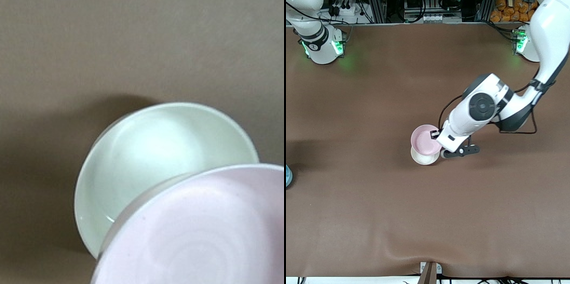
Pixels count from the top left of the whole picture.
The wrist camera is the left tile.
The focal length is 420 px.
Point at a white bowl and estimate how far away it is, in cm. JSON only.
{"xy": [156, 165], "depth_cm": 28.1}
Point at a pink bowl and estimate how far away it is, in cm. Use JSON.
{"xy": [241, 273], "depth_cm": 19.2}
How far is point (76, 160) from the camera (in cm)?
28.0
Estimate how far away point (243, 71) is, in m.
0.283
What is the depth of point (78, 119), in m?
0.271
